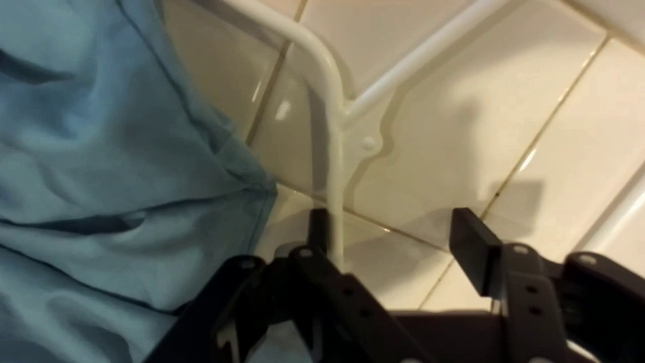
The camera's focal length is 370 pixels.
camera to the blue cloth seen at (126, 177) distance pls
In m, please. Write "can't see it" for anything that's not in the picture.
That's 0.126 meters.
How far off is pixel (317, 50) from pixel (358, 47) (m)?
The distance is about 0.016 meters.
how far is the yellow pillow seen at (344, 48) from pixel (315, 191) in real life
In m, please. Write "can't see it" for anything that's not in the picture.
can't see it
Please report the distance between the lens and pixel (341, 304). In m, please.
0.090 meters.
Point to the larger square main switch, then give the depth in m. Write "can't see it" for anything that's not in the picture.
can't see it
